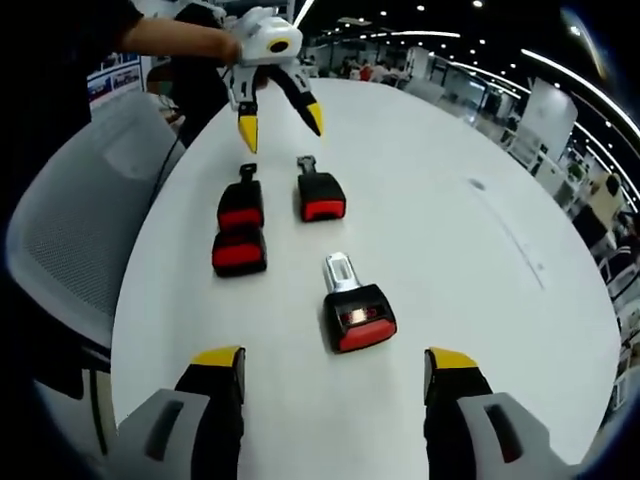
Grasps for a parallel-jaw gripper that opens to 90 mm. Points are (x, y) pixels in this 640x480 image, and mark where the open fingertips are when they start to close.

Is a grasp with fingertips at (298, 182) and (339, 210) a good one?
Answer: No

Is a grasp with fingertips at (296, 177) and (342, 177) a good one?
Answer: No

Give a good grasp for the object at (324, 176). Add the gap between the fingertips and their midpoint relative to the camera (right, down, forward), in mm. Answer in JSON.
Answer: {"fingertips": [[287, 196], [349, 197]], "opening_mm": 79, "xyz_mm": [-11, -64, 264]}

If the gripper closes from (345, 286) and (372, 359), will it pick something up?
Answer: Yes

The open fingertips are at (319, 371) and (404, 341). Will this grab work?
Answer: No

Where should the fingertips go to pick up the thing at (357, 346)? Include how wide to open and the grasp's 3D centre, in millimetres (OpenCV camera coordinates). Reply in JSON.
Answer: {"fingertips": [[315, 331], [394, 309]], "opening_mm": 73, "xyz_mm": [25, 61, 169]}

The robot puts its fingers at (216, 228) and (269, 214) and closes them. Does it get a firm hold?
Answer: Yes

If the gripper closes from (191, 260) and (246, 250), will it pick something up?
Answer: No

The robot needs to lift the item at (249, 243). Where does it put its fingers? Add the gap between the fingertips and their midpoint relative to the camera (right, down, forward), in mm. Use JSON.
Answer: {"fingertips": [[213, 229], [274, 220]], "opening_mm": 73, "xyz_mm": [-94, -26, 225]}

